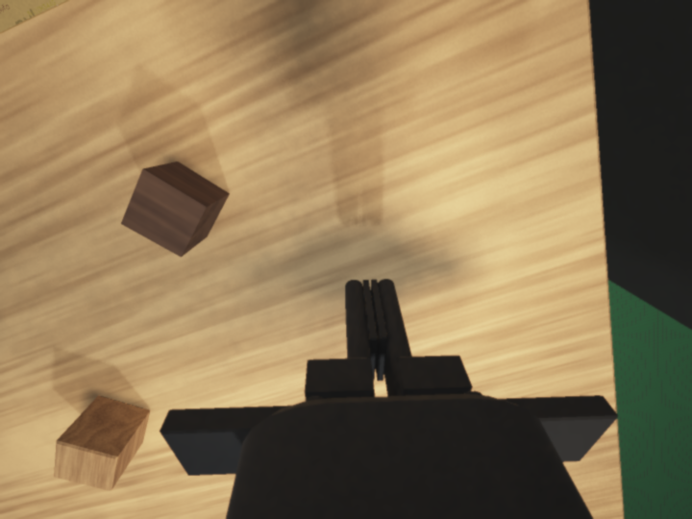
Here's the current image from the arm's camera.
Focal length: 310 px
Input: What side-to-side motion aligns the claw with the block seen at column 174, row 207? No need to be exact.
Output: Left 71 millimetres.
Input: Would a move to the left bring the gripper in line with the cube seen at column 100, row 443? True or false?
Output: True.
Input: Determine the left-right offset of pixel column 506, row 84 from the fingertips. No need to be exact.
Output: Right 52 millimetres.
Input: how far is pixel column 531, row 111 away from the gripper tips
No need to be exact.
Output: Around 96 millimetres.
